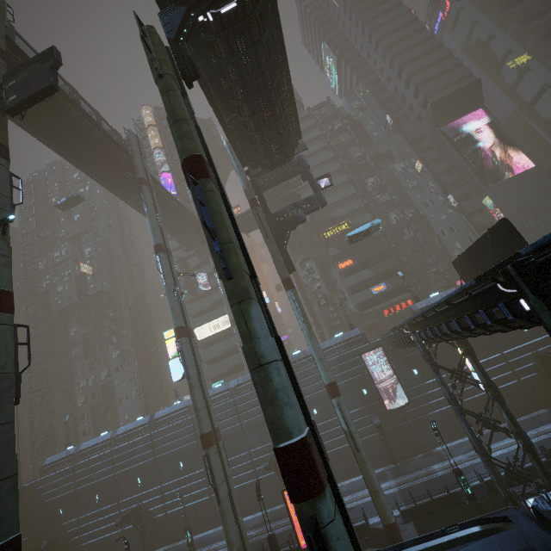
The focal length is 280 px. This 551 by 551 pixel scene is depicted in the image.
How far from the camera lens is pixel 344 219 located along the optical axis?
1907 inches

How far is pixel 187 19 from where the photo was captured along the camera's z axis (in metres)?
12.8

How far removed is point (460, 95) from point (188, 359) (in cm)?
6139

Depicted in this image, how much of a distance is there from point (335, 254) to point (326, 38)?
192ft

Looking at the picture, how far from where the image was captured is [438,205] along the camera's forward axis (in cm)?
4800

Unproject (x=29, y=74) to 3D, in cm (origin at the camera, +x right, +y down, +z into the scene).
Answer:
(-1412, -1155, 1583)

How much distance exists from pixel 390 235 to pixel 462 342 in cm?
3082

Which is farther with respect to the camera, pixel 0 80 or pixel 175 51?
pixel 0 80

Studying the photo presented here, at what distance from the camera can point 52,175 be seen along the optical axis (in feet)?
244

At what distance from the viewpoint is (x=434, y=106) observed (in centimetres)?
4916

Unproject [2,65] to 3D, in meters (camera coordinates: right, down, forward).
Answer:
(-17.50, -13.48, 17.64)

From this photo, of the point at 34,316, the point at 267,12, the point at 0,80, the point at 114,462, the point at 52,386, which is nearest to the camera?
the point at 267,12

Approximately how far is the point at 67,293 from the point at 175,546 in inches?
2039

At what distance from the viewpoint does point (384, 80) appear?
59.3 metres

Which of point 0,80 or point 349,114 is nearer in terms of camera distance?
point 0,80

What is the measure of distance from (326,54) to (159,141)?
4808 centimetres

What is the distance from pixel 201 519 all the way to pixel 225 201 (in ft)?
125

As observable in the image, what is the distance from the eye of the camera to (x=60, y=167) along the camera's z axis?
76312 millimetres

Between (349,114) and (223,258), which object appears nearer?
(223,258)

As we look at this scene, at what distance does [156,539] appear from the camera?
32094 mm

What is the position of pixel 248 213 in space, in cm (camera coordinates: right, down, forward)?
(-467, -1075, 4747)

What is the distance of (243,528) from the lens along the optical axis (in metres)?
20.8

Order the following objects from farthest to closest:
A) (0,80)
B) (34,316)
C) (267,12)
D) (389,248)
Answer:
(34,316)
(389,248)
(0,80)
(267,12)
